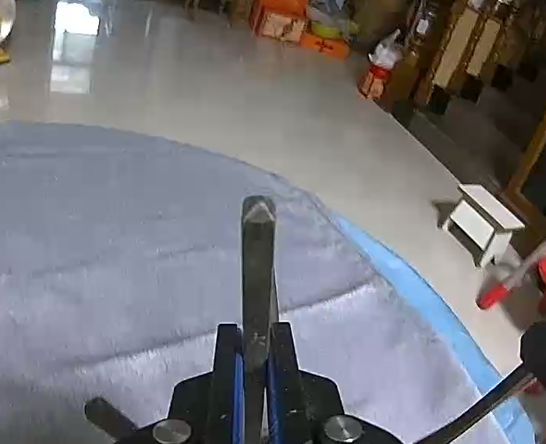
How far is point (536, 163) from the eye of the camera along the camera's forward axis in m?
2.01

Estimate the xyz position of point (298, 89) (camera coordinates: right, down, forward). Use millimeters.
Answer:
(162, -818, 2886)

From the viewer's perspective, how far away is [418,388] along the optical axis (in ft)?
1.36

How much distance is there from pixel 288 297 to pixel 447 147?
93.52 inches

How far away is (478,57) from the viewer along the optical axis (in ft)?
9.40

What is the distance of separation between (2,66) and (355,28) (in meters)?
3.10

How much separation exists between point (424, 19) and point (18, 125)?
2.79m

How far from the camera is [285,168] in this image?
2006 mm

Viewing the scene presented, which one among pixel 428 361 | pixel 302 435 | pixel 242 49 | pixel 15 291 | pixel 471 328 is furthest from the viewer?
pixel 242 49

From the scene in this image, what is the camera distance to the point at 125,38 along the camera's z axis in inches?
113.09

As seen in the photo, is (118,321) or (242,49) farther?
(242,49)

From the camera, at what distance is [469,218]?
72.34 inches

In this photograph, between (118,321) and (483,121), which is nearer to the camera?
(118,321)

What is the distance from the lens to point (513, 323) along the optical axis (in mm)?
1551

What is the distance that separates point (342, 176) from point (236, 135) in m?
0.51

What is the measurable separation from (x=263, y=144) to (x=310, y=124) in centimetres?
44.6

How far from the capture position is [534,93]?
8.908 ft

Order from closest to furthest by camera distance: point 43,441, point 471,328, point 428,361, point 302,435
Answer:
point 302,435 < point 43,441 < point 428,361 < point 471,328

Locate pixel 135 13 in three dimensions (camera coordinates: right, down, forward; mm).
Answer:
(-1066, -1639, 3404)

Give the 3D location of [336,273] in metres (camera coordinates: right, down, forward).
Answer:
(0.070, 0.057, 0.524)

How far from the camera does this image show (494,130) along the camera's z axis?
250.0 centimetres

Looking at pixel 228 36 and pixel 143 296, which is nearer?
pixel 143 296

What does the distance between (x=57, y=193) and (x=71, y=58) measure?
2.25m
